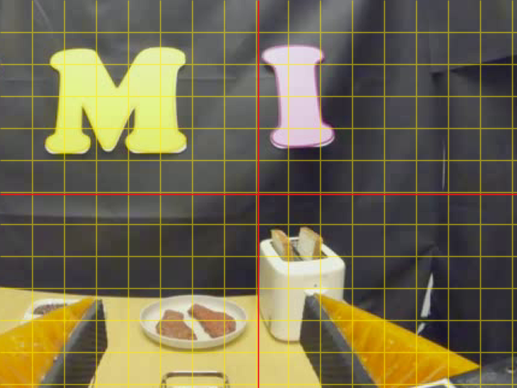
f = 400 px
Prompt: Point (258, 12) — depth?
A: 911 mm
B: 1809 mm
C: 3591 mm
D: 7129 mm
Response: A

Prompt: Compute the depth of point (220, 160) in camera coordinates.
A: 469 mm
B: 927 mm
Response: B

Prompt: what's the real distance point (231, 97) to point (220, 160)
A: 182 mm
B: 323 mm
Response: A

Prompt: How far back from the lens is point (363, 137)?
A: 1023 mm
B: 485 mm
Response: A

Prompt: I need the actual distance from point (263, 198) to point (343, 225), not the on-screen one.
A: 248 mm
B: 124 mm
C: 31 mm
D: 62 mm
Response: A

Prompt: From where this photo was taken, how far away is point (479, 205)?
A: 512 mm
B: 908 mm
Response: B

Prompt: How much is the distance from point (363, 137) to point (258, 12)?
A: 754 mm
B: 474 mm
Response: B

